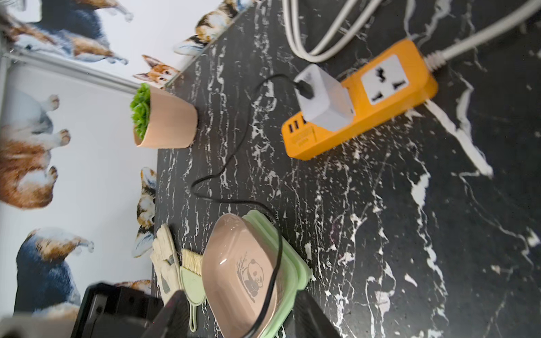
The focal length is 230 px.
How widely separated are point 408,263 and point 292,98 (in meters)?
0.236

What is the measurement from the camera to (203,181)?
51.1 centimetres

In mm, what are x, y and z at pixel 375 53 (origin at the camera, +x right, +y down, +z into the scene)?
(115, -121, 276)

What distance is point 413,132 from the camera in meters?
0.245

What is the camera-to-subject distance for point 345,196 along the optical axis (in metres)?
0.285

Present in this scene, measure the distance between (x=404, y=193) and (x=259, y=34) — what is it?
0.338 meters

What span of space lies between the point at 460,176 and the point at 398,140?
0.189 feet

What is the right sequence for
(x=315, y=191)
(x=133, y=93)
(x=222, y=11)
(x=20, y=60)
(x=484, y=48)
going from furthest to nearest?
(x=133, y=93), (x=20, y=60), (x=222, y=11), (x=315, y=191), (x=484, y=48)

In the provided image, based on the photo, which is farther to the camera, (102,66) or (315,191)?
(102,66)

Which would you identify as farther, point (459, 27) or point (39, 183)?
point (39, 183)

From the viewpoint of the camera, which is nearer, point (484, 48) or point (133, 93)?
point (484, 48)

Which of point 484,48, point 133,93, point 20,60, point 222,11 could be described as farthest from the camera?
point 133,93

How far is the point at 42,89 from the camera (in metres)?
0.592

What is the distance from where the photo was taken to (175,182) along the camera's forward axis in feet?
2.030

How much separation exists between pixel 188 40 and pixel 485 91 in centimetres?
58.4

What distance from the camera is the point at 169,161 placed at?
65.8 cm

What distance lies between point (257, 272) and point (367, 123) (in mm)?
224

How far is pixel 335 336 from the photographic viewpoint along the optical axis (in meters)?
0.072

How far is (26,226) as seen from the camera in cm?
54.6

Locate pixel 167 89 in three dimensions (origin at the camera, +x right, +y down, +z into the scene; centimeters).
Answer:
(-34.0, -24.2, 71.2)

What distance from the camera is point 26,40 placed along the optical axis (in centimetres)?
52.3

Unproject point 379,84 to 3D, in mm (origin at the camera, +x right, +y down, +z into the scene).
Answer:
(103, -76, 239)

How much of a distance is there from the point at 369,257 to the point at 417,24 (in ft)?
0.743
